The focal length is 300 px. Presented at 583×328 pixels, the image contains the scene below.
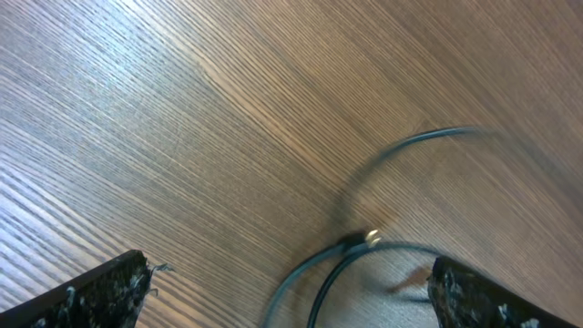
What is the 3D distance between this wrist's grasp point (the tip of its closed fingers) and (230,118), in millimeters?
143

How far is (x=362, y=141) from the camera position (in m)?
0.240

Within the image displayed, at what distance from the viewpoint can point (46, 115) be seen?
185 mm

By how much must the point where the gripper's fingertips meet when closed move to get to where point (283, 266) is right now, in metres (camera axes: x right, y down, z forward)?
(-0.005, 0.046, 0.137)

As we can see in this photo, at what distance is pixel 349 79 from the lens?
0.767 feet

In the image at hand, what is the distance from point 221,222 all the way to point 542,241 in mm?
321

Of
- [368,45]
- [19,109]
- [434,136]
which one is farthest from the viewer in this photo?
[434,136]

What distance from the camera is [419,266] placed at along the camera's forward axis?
0.865 ft

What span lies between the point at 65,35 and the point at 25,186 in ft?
0.323

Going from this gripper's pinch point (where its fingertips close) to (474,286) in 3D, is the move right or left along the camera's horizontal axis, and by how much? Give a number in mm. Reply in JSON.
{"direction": "right", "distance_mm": 47}

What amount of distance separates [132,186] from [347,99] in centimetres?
17.0

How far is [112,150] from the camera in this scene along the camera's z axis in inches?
7.71

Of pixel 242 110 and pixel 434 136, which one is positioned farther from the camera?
pixel 434 136

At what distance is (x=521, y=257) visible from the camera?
0.294m

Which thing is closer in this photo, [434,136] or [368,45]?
[368,45]

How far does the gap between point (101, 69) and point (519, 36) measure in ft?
1.153

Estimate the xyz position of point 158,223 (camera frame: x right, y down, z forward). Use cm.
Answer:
(-9.4, 4.1, 20.7)

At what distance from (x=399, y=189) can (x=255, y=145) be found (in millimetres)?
129

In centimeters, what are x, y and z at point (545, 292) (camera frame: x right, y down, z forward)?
(26.4, 13.4, 30.5)

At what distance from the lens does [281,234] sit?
229mm

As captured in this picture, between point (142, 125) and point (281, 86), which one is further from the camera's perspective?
point (281, 86)

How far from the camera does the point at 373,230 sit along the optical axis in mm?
249

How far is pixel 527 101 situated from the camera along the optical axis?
0.921ft

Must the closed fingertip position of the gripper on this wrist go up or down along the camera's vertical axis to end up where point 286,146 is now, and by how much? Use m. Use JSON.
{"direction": "up", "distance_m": 0.048}

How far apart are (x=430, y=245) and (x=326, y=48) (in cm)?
19.3

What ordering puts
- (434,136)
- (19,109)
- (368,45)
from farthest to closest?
(434,136)
(368,45)
(19,109)

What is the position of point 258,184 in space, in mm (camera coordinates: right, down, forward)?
(-25, 15, 222)
